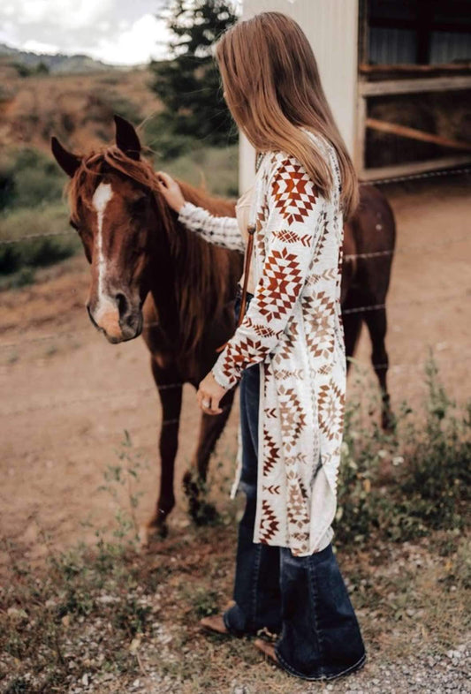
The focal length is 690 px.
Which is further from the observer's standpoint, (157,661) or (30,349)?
(30,349)

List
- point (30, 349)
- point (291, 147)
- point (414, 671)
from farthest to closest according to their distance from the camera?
point (30, 349), point (414, 671), point (291, 147)

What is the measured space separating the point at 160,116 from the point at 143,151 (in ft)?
19.1

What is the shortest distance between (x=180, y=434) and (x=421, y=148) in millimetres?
7821

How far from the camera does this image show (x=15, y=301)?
6812mm

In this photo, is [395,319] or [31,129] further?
[31,129]

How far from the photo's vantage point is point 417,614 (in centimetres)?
268

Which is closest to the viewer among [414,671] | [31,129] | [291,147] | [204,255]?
[291,147]

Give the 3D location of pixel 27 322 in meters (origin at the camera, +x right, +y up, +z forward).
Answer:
(-1.94, 0.23, 6.41)

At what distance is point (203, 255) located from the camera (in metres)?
2.90

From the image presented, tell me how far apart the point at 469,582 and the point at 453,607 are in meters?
0.17

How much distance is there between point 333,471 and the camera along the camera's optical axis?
2117mm

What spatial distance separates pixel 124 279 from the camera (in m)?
2.41

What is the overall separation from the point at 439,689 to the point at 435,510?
3.36ft

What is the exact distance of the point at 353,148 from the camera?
13.1 ft

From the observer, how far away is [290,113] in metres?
1.92

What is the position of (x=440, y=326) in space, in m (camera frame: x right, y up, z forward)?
(1.82, 0.18, 6.09)

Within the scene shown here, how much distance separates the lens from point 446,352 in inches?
219

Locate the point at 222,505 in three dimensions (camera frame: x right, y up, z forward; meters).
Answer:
(-0.07, -0.81, 3.50)

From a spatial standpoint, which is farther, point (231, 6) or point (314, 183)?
point (231, 6)

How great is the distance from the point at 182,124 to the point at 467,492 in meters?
5.99

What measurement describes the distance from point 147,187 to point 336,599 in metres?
1.58

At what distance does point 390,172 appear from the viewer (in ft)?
32.3
